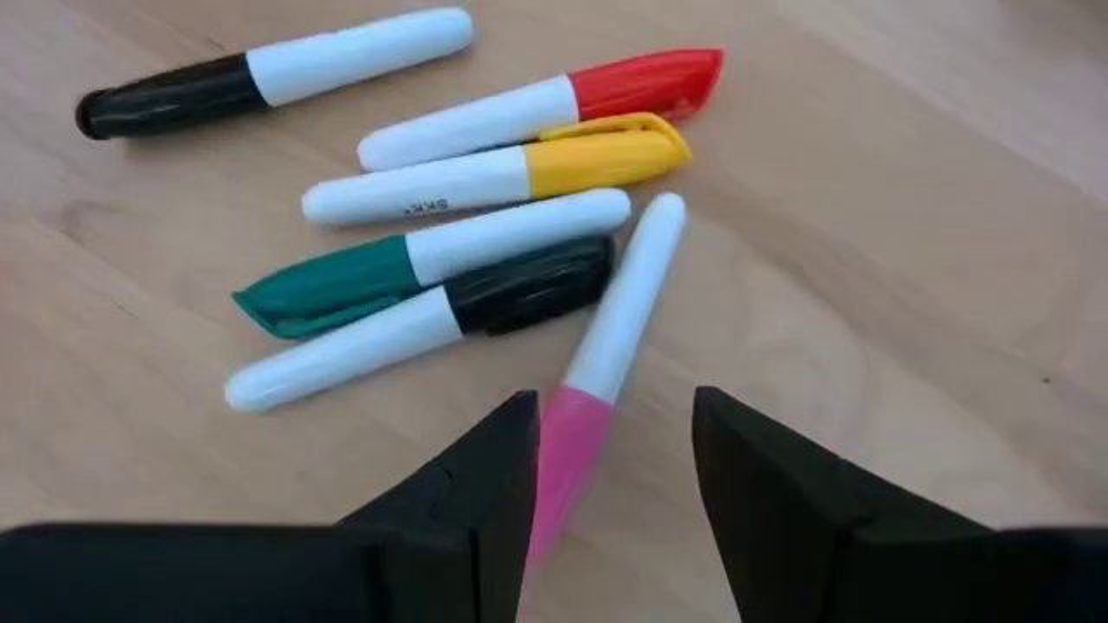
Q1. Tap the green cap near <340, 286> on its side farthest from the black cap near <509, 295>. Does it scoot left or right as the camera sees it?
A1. Right.

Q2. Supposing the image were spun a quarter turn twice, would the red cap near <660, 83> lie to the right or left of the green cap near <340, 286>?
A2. Left.

